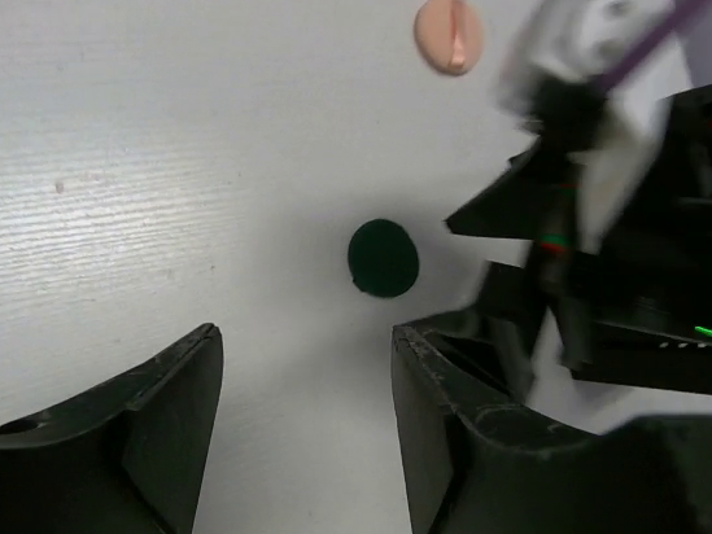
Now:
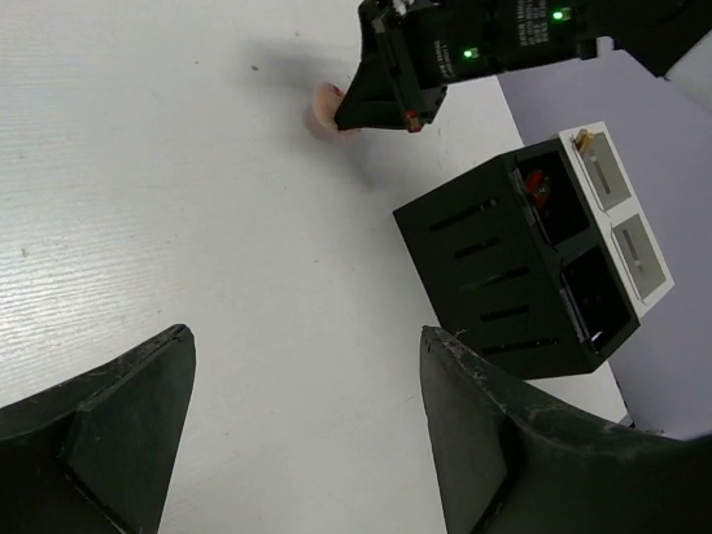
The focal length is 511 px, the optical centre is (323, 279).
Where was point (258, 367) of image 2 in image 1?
[325, 341]
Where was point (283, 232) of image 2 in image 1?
[371, 178]
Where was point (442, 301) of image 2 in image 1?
hidden
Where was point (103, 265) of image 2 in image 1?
[150, 207]
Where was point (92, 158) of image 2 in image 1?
[145, 74]
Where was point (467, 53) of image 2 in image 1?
moved
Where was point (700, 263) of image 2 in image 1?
out of view
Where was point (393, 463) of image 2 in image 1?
hidden
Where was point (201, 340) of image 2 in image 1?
[260, 304]
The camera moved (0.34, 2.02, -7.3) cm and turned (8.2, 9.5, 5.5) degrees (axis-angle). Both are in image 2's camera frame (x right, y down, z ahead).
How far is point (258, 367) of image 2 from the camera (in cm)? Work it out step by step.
Same point in image 1: (325, 341)
Lens distortion: small
With the camera's turn undone = (325, 341) rotated by (-8.2, -9.5, -5.5) degrees = (248, 422)
Shift in y = 422 - 367 = 55 px
Pixels from centre = 422 - 279 = 143 px
Depth = (focal length · move down - pixels from centre · move ahead) / shift = (511 · 2.02 - 143 · (-7.3)) / 55 = (1032.22 - (-1043.9)) / 55 = 2076.12 / 55 = 37.7 cm
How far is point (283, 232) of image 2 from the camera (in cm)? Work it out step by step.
Same point in image 1: (371, 178)
Lens distortion: small
With the camera's turn undone = (371, 178) rotated by (-8.2, -9.5, -5.5) degrees = (280, 252)
Shift in y = 252 - 232 = 20 px
Pixels from centre = 252 - 279 = -27 px
Depth = (focal length · move down - pixels from centre · move ahead) / shift = (511 · 2.02 - (-27) · (-7.3)) / 20 = (1032.22 - 197.1) / 20 = 835.12 / 20 = 41.8 cm
